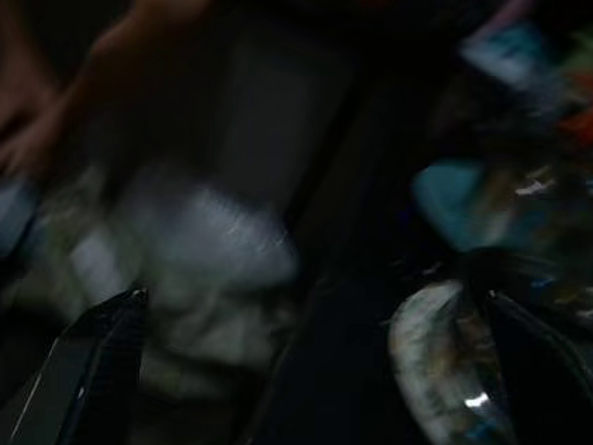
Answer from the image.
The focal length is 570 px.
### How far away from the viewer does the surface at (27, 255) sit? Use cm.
Roughly 22.8 cm from the viewpoint.

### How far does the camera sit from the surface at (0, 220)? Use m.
Looks like 0.218 m.

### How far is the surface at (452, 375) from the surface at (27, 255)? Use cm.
About 19.5 cm, straight-line.

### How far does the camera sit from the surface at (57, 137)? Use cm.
Roughly 99.6 cm from the viewpoint.

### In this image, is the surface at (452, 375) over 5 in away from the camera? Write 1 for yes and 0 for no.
1

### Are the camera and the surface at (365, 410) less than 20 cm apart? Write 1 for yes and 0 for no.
0

